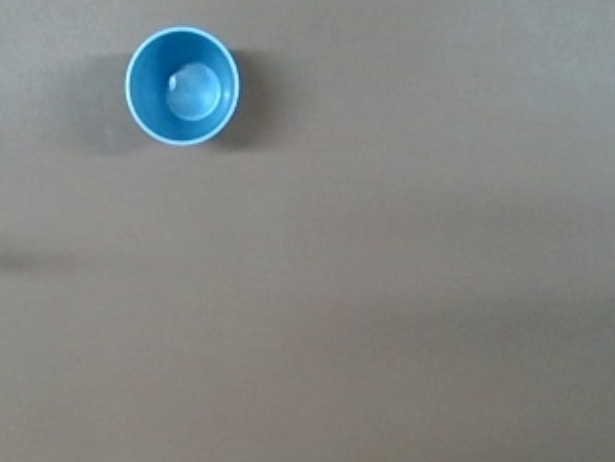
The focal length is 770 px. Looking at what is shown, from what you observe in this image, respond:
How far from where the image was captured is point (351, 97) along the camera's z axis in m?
0.631

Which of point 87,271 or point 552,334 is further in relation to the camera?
point 552,334

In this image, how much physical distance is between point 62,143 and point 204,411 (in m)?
0.260

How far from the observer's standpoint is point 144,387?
650 mm

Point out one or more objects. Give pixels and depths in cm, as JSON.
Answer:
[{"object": "cup", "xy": [184, 85], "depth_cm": 61.6}]

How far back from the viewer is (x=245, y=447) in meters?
0.666

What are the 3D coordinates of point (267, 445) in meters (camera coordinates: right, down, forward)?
(-0.036, 0.188, 0.668)

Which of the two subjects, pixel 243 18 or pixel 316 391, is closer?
pixel 243 18

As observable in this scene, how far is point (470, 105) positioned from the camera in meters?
0.641

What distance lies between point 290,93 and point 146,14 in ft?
0.433

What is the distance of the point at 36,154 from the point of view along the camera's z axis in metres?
0.613

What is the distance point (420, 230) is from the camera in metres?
0.652

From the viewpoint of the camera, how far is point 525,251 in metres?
0.663

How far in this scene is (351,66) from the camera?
0.628 meters

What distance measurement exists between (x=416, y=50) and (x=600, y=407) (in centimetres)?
34.6

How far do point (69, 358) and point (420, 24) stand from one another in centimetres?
40.3

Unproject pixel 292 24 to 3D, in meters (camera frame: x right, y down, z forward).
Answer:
(-0.013, -0.165, 0.619)
